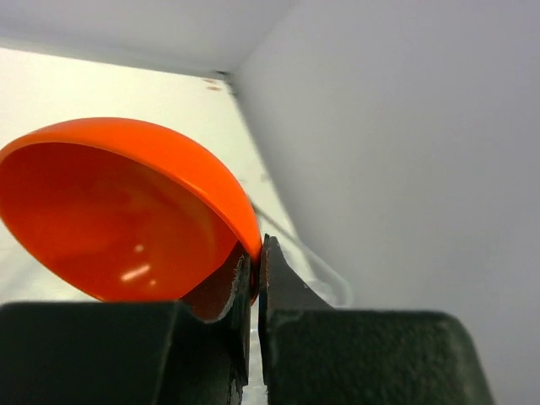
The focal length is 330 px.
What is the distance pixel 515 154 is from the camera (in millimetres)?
467

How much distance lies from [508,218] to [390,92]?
273 mm

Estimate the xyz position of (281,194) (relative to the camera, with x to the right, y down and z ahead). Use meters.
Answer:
(0.013, -0.023, 0.721)

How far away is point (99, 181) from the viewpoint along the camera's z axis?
146mm

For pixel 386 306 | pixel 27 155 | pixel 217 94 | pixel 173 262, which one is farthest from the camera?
pixel 217 94

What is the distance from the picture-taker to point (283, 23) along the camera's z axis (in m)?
0.67

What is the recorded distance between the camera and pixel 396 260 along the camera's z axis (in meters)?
0.60

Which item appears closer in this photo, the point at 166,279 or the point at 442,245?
the point at 166,279

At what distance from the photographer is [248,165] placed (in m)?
0.67

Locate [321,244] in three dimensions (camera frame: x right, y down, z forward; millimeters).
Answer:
(100, 84, 706)

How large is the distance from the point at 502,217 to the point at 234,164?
1.497 feet

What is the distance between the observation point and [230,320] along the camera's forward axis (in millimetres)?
66

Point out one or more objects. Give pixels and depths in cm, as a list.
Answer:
- bowl (119, 212): 16.0 cm

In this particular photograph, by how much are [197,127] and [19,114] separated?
10.55 inches

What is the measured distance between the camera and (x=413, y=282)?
1.937ft

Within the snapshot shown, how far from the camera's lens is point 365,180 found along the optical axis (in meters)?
0.62

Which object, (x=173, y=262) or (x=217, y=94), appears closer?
(x=173, y=262)

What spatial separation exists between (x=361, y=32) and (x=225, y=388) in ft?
2.11
